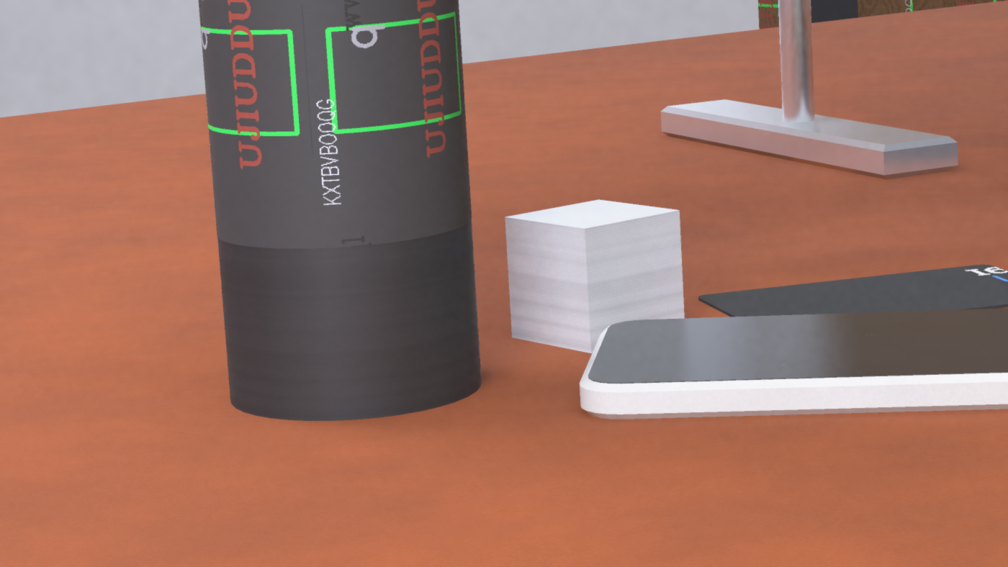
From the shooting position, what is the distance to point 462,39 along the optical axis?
327.9cm

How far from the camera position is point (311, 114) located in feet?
1.95

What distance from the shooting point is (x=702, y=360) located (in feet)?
2.00

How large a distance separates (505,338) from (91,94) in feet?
9.18

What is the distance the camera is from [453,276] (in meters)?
0.61

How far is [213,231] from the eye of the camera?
883mm

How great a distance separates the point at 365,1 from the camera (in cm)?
59.0

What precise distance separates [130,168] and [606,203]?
15.56 inches

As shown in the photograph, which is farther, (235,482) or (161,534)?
(235,482)

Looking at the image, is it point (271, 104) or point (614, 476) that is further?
point (271, 104)

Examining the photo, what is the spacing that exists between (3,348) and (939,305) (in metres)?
0.25

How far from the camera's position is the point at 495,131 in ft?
3.59

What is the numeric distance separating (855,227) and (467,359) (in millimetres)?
232

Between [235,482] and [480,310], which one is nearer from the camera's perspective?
[235,482]

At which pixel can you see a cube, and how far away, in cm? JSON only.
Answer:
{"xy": [592, 270], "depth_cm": 65.9}

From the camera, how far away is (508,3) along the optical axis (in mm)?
3254

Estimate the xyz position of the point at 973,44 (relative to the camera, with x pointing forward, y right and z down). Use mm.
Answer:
(1314, 231, -118)

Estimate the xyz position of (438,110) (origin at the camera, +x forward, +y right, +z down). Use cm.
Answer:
(60.5, -1.5, -3.9)
